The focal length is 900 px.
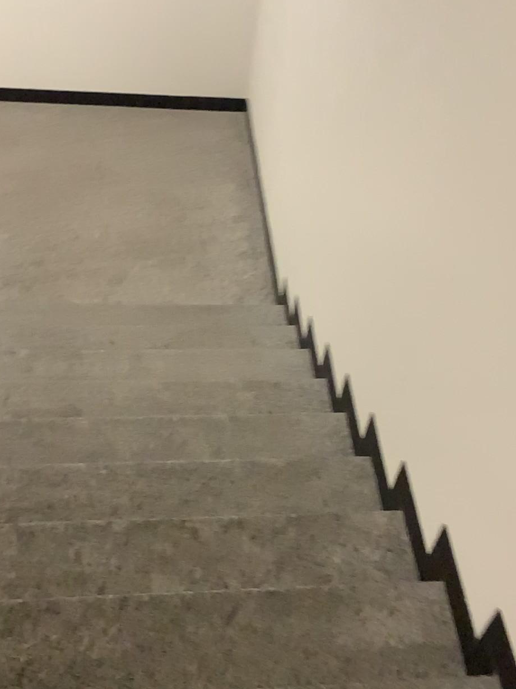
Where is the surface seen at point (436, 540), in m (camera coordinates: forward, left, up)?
(2.27, -0.45, -0.49)

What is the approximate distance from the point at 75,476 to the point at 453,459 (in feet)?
3.85

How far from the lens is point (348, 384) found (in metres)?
3.16

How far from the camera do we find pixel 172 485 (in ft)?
8.80

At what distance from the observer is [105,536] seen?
241 centimetres

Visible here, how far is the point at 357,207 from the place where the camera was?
297 centimetres

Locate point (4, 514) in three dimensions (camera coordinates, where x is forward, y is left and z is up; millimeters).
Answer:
(2481, 701, -470)

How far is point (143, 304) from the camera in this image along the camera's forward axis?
424cm

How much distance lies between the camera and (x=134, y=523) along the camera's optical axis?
2.48 m

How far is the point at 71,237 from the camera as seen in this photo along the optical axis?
191 inches

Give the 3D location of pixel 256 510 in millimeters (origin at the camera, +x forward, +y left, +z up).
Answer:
(2586, 5, -478)

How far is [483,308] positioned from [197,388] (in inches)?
62.2

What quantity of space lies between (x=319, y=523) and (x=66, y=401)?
1.12 metres

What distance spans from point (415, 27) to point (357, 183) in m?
0.66

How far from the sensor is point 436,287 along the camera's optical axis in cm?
222

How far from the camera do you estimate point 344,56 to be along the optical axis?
314 centimetres
